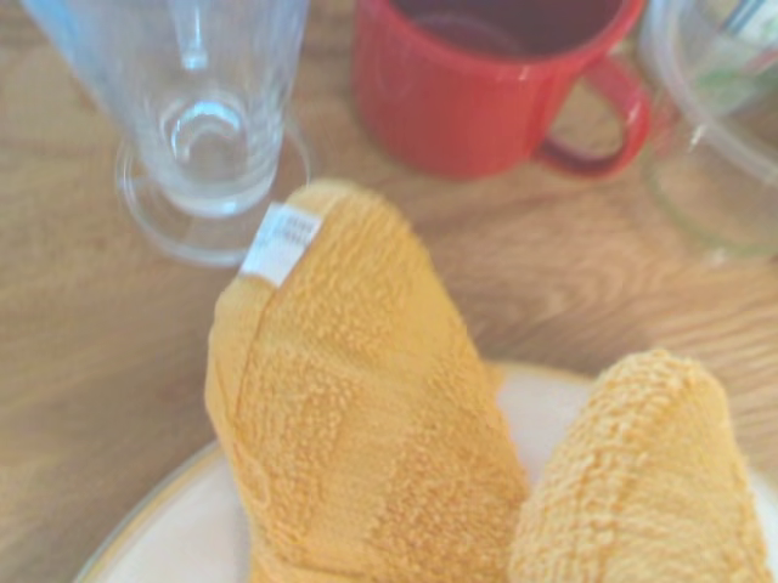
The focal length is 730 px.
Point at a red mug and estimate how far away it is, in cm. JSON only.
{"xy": [486, 85], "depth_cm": 22.1}
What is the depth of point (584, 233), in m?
0.281
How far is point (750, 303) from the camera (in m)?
0.280
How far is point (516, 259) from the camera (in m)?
0.274
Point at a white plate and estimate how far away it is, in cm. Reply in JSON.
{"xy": [172, 535], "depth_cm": 20.7}
